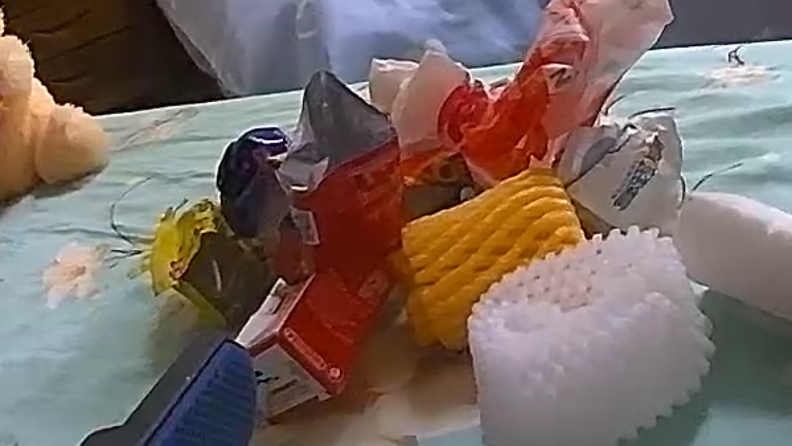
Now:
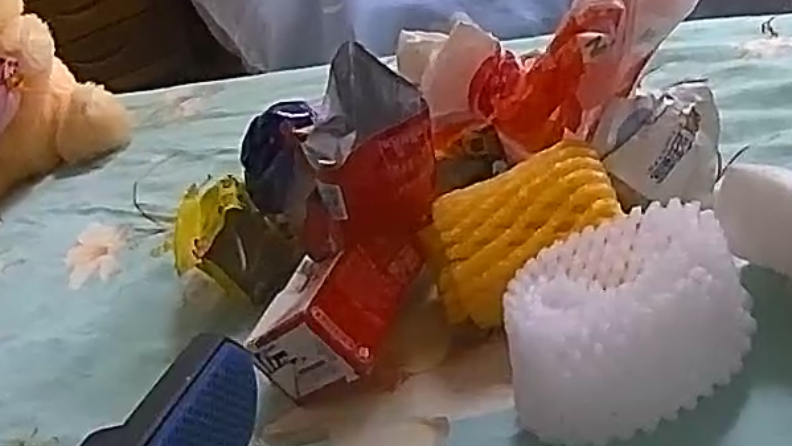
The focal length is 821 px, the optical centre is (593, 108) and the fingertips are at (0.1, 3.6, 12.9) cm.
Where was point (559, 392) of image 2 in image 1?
[522, 411]
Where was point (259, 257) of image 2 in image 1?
[234, 279]
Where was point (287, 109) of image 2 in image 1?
[261, 135]
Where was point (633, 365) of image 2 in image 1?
[593, 385]
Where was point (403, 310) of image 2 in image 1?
[373, 332]
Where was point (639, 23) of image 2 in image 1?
[602, 55]
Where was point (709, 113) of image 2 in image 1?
[671, 142]
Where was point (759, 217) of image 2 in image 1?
[716, 244]
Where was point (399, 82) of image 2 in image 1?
[370, 111]
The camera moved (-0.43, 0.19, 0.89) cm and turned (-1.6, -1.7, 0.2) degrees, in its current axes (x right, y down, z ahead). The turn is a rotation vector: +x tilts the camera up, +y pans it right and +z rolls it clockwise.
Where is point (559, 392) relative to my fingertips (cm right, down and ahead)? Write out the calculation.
Match in image 1: (522, 411)
Lens distortion: too large to triangulate
Depth by eye ~ 21.8 cm
Right of the camera ~ -0.9 cm
Down from the camera ~ 7.9 cm
From the fingertips = (right, down, depth) - fingertips = (-0.9, 7.9, 21.8) - (0.1, 3.6, 12.9) = (-1.0, 4.3, 8.9) cm
If I closed now, would that point be between the fingertips? no
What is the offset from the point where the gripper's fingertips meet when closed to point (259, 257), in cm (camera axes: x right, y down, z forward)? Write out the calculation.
Match in image 1: (234, 279)
Lens distortion: too large to triangulate
Depth by eye ~ 34.1 cm
Right of the camera ~ -14.9 cm
Down from the camera ~ 6.6 cm
From the fingertips = (right, down, depth) - fingertips = (-14.9, 6.6, 34.1) - (0.1, 3.6, 12.9) = (-15.0, 3.0, 21.2) cm
If I closed now, would that point be between the fingertips? no
